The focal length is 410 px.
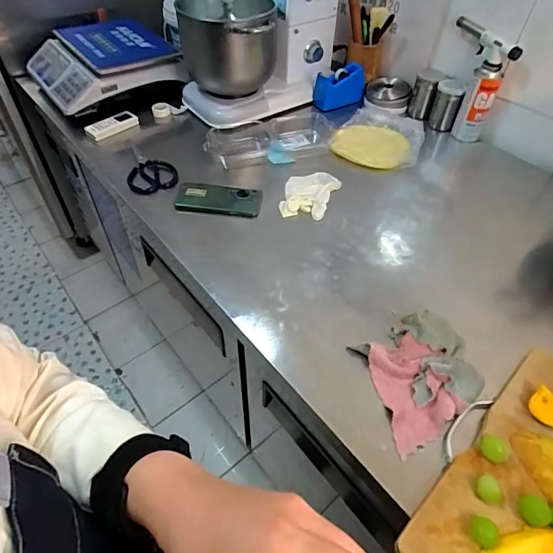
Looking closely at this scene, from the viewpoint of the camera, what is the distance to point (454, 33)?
2.981 feet

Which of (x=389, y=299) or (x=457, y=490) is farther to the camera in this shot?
(x=389, y=299)

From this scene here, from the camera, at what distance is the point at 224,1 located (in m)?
0.87

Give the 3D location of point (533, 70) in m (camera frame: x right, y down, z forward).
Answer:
(0.557, -0.446, 0.864)

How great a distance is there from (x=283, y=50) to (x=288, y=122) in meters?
0.19

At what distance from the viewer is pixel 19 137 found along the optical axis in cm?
130.5

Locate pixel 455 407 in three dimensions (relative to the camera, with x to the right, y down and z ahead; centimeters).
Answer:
(23.2, 16.9, 54.9)

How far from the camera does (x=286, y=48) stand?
1014 mm

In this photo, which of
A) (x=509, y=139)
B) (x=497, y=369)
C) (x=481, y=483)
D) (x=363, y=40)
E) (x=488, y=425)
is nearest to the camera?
(x=481, y=483)

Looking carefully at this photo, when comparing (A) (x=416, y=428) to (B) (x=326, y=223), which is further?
(B) (x=326, y=223)

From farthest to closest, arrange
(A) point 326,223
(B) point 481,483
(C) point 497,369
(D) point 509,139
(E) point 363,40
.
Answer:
1. (E) point 363,40
2. (D) point 509,139
3. (A) point 326,223
4. (C) point 497,369
5. (B) point 481,483

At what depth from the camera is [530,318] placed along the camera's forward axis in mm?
818

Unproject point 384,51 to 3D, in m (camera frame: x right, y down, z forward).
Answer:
(0.291, -0.606, 1.075)

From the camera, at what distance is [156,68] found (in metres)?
1.00

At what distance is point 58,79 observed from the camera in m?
1.02

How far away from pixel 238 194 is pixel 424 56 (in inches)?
26.26

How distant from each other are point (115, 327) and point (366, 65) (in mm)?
1200

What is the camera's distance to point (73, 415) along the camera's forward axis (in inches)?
12.41

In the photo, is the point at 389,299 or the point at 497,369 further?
the point at 389,299

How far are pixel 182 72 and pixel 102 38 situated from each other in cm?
23.5

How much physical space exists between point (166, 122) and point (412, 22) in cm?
67.9

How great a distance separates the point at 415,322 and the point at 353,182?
38.8 cm

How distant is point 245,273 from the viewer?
70.8 cm
